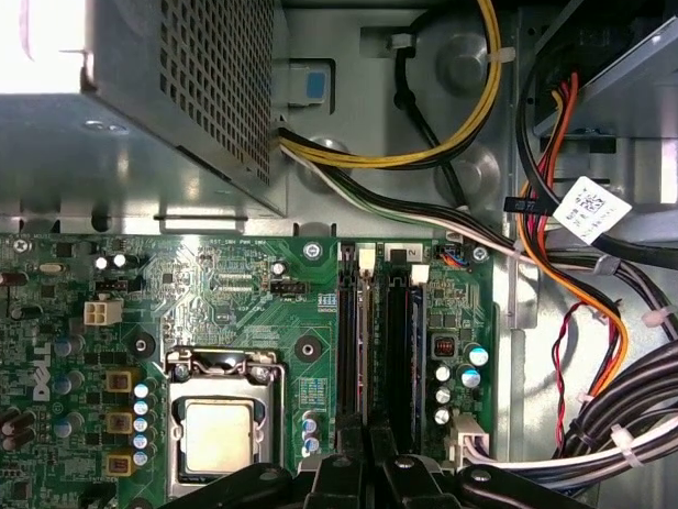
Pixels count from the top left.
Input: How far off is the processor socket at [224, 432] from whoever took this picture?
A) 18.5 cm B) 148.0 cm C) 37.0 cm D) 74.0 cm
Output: A
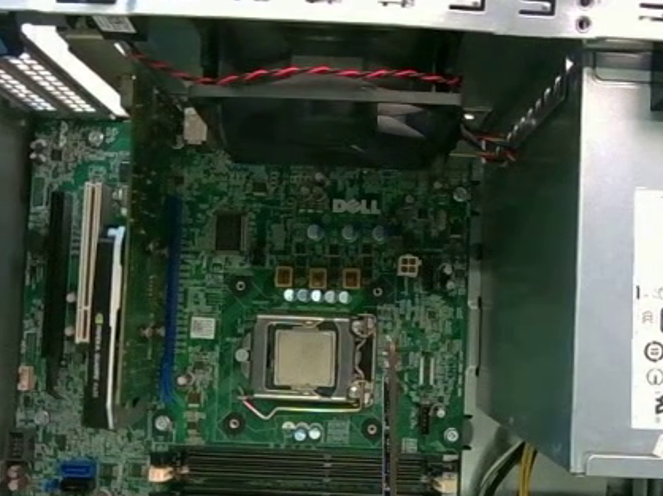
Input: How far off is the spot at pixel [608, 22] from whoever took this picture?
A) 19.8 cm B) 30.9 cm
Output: A
